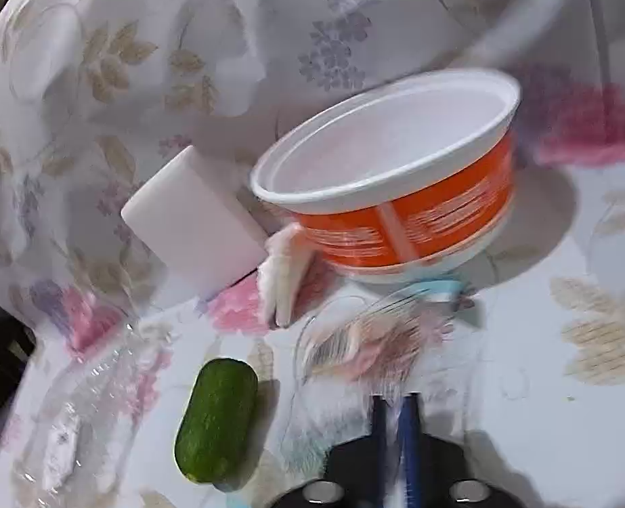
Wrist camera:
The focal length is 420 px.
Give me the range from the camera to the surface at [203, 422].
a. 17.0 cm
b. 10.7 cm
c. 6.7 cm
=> a.
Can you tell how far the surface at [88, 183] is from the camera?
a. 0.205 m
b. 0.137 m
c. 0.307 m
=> c.
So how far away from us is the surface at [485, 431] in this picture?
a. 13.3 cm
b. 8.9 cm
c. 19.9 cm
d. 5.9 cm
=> a.
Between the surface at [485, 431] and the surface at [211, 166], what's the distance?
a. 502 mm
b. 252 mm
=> b.
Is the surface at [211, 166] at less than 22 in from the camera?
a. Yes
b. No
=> a.
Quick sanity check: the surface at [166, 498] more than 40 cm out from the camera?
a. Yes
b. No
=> b.
